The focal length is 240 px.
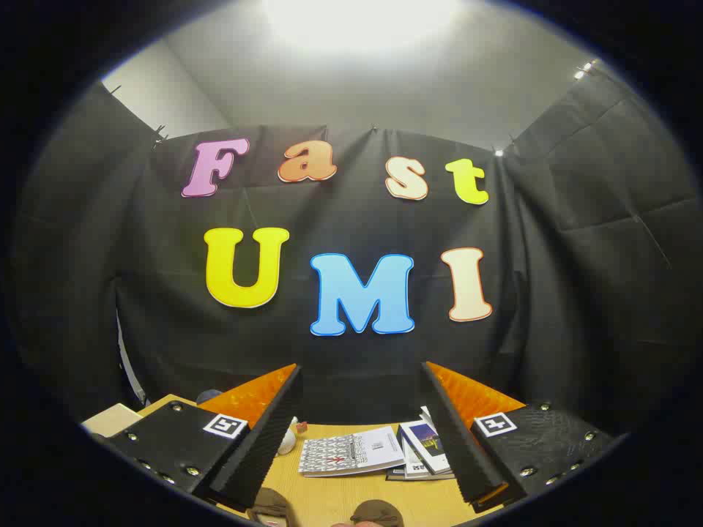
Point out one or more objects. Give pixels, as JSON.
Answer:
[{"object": "wooden table", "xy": [326, 498]}, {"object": "grey patterned booklet", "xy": [348, 453]}]

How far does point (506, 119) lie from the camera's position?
1.267 metres

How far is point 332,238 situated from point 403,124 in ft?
4.677

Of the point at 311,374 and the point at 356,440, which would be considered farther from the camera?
the point at 311,374

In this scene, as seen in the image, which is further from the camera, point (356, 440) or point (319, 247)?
point (319, 247)

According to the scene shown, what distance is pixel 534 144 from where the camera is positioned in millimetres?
702

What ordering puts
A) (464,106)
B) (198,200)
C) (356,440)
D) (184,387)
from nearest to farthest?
(356,440) < (184,387) < (198,200) < (464,106)

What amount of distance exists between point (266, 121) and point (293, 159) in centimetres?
119.6

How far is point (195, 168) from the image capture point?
918 millimetres

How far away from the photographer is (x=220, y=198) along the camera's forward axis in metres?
0.878

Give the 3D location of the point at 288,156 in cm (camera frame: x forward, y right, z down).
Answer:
(94.5, -28.6, -54.7)

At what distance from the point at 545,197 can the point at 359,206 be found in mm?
750

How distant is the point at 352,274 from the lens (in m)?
0.812

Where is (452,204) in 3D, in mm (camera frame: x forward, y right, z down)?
(897, 408, -281)

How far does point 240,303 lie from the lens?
2.535 ft

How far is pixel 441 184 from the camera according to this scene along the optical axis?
3.016 feet

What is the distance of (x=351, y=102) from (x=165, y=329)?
1980 mm

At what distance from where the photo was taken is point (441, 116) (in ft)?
4.627
